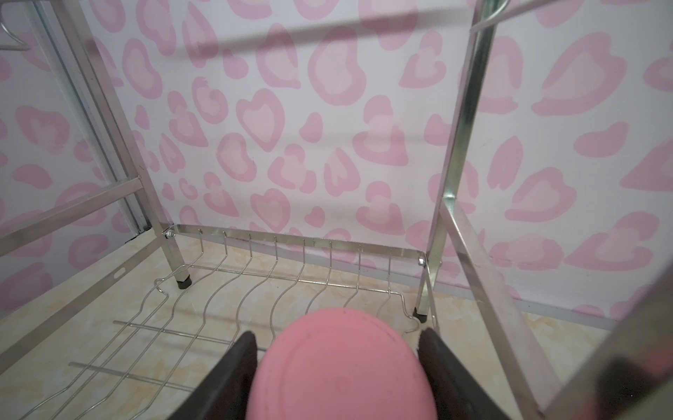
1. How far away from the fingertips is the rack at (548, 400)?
The fingertips are 73 mm from the rack at (548, 400).
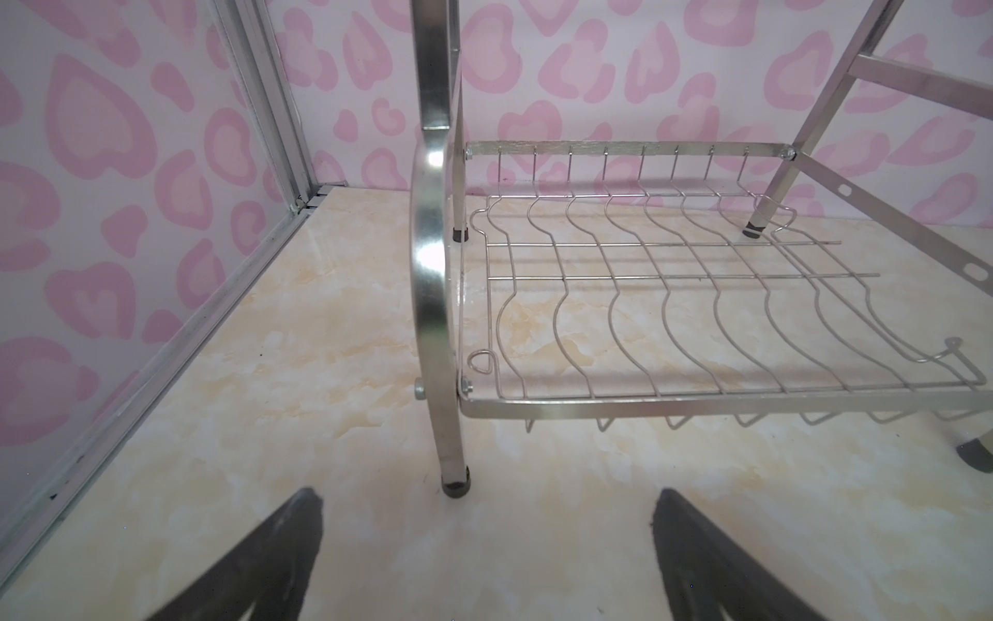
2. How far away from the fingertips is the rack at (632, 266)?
The fingertips are 290 mm from the rack at (632, 266).
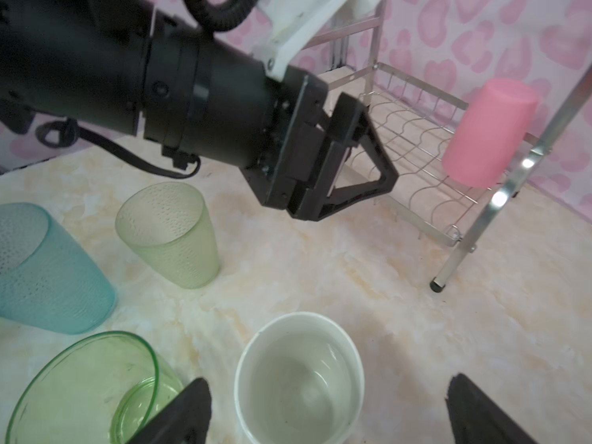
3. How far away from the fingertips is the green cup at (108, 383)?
The fingertips are 233 mm from the green cup at (108, 383).
